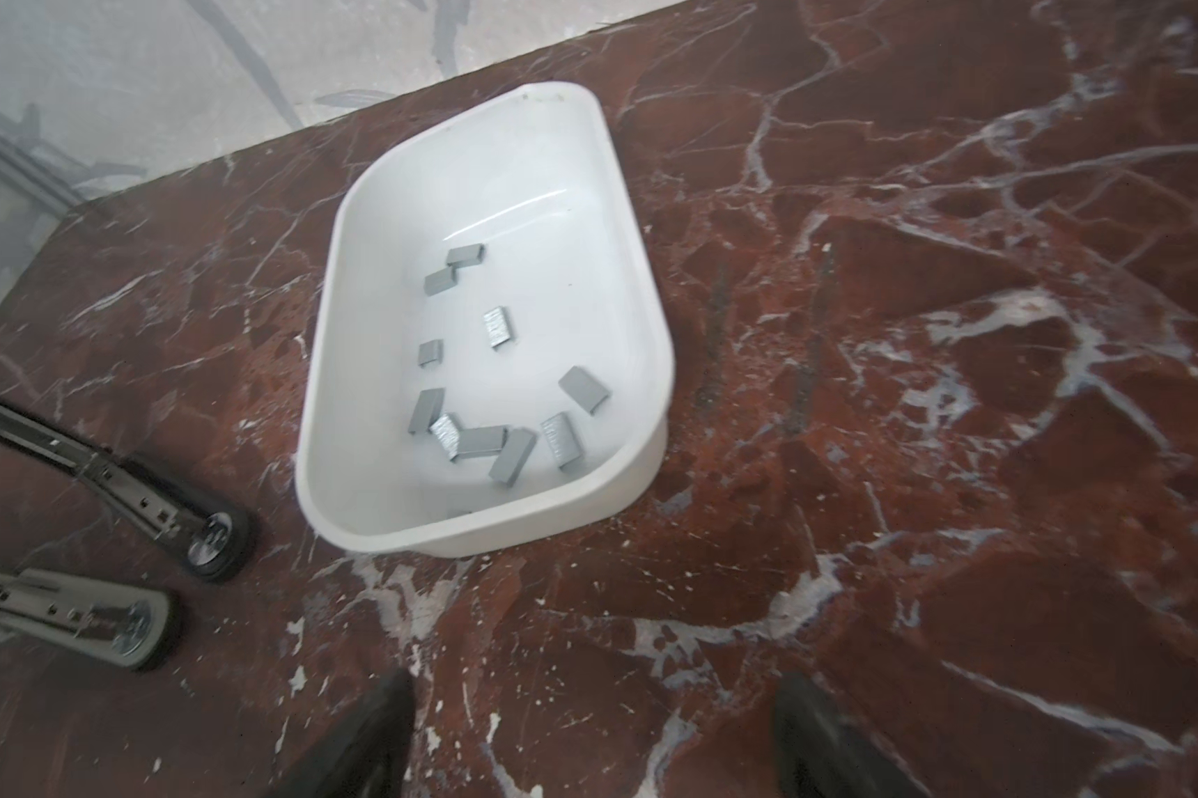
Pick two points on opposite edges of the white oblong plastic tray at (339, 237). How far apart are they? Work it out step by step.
Actual size ≈ 16.4 cm
Edges: (308, 379), (653, 275)
Size in pixels = sqrt((653 - 308)^2 + (379 - 275)^2) = 360 px
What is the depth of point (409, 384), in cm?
28.4
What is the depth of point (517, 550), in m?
0.225
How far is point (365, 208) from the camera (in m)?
0.293
